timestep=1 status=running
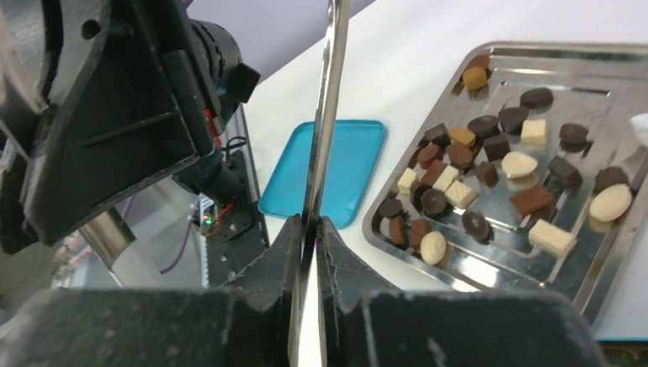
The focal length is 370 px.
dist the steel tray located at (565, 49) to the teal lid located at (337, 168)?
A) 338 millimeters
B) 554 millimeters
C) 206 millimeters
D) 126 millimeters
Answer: A
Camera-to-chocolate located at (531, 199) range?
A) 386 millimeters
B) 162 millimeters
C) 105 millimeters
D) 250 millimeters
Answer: A
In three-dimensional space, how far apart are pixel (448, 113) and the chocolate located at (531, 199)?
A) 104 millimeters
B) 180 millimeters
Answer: B
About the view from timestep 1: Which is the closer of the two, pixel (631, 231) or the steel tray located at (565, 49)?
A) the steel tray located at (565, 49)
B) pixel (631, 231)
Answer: B
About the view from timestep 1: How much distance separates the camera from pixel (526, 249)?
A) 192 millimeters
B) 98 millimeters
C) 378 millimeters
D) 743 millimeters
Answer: C
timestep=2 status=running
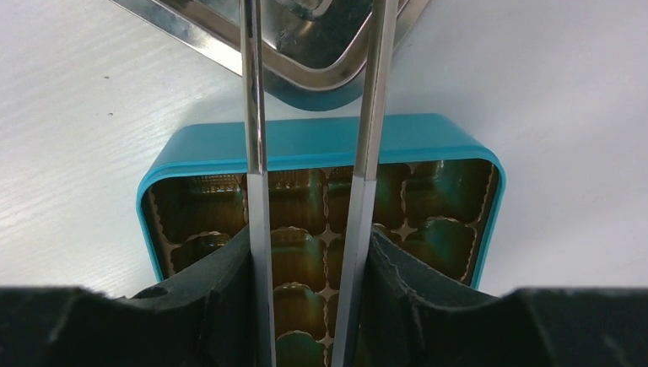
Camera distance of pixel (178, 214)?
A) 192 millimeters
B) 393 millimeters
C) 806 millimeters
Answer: A
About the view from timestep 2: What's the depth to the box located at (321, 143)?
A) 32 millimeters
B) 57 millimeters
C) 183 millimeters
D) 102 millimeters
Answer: C
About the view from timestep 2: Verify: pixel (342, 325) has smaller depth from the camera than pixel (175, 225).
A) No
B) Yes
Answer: B
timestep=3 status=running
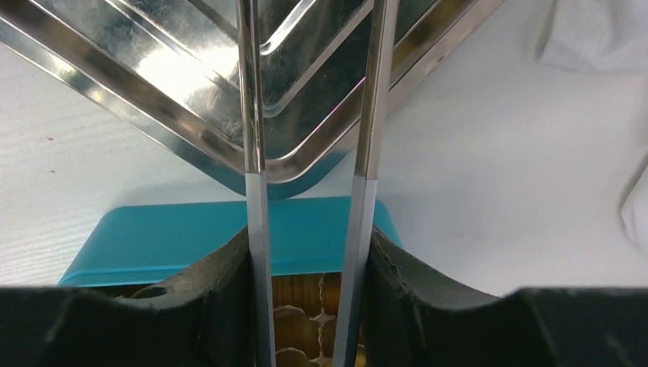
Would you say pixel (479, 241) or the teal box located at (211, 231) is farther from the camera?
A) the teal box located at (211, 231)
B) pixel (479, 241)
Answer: B
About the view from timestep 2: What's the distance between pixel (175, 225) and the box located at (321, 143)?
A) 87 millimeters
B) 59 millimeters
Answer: A
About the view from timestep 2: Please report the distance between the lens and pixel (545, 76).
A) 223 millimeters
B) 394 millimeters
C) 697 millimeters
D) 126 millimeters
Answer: A
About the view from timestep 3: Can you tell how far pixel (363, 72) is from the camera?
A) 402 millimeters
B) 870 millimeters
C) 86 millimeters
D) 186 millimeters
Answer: D
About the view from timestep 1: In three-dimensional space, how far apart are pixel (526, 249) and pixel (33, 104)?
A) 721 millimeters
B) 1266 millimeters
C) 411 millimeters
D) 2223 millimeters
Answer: C
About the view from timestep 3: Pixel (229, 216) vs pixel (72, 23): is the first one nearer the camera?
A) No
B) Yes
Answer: A
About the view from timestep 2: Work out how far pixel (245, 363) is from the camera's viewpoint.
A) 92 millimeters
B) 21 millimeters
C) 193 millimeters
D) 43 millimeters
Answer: A
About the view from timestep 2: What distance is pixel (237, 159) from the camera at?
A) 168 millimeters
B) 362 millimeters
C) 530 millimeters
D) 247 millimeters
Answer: A
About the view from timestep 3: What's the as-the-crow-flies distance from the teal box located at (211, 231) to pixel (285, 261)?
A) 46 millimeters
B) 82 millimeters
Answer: A
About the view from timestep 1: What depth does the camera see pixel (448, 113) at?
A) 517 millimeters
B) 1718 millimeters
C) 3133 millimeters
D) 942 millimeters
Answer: A
